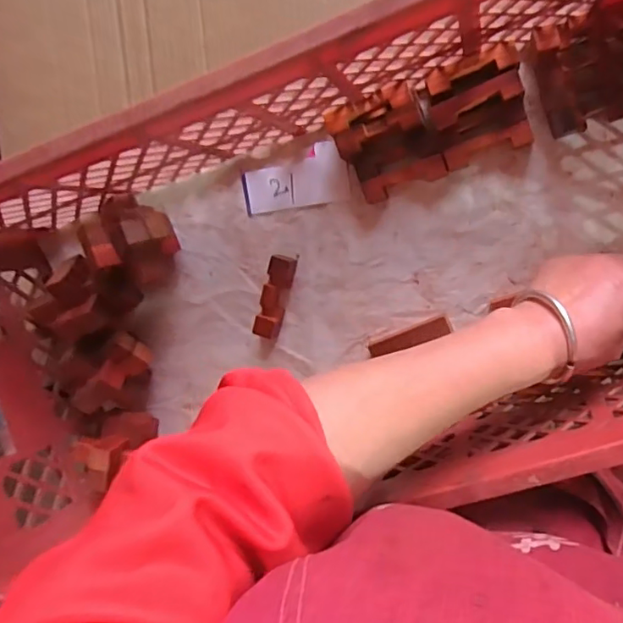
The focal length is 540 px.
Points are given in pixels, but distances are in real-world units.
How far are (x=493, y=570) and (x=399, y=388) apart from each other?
5.06 inches

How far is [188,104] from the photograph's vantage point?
1.251 ft

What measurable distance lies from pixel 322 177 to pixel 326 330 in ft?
0.494

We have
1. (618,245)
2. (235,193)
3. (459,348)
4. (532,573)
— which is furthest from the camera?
(235,193)

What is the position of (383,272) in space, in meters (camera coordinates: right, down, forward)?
(0.073, -0.039, 0.520)

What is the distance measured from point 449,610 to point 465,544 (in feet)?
0.143

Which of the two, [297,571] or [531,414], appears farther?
[531,414]

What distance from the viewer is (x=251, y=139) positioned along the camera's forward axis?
0.516m

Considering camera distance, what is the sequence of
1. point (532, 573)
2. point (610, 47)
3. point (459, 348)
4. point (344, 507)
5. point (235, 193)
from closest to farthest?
point (532, 573)
point (344, 507)
point (459, 348)
point (610, 47)
point (235, 193)

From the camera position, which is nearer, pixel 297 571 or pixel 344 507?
pixel 297 571

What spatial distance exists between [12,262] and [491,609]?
57.0cm

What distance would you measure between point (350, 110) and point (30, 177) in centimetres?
25.2

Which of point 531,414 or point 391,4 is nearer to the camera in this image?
point 391,4

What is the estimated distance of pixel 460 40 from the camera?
1.295ft

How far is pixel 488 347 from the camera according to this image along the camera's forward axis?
344 millimetres

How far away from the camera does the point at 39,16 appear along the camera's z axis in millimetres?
600

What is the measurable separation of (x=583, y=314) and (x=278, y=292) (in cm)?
29.7

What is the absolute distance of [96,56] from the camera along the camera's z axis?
23.43 inches

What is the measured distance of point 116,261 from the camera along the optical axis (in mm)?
537

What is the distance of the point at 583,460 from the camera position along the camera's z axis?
0.327 meters

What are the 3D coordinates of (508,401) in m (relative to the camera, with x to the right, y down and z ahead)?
(0.180, 0.080, 0.473)

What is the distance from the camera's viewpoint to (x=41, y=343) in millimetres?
612

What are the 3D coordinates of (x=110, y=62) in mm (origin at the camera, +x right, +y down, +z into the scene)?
(-200, -261, 592)
